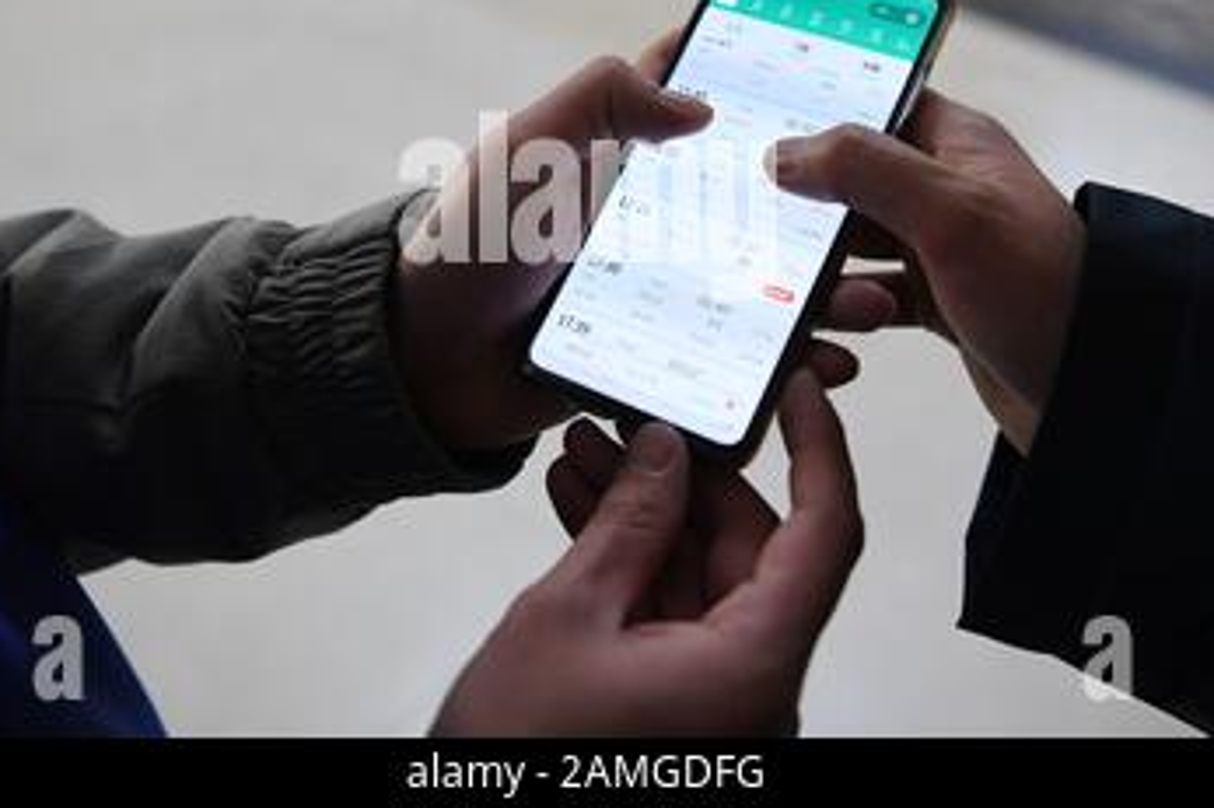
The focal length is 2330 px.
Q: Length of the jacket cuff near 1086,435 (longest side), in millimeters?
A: 119
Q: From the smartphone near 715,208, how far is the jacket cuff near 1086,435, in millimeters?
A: 146
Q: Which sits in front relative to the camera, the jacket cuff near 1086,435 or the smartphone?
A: jacket cuff
